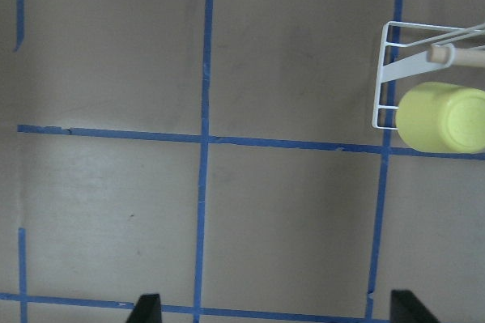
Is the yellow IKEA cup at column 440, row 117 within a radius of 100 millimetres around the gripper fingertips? no
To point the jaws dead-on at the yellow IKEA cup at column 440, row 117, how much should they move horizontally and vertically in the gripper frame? 162 millimetres to the right, then 79 millimetres up
